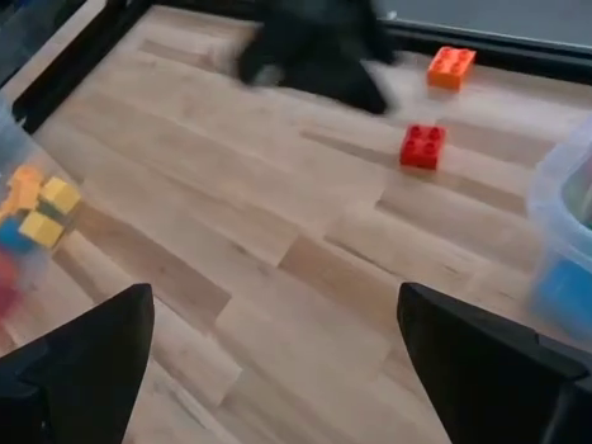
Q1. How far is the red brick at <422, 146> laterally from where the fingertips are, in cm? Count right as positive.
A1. 14.7

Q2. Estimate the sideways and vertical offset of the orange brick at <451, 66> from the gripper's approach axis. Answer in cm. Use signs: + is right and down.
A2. 18.5, -6.3

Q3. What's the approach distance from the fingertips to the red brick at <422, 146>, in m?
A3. 0.266

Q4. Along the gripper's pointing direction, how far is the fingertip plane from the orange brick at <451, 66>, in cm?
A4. 31.6

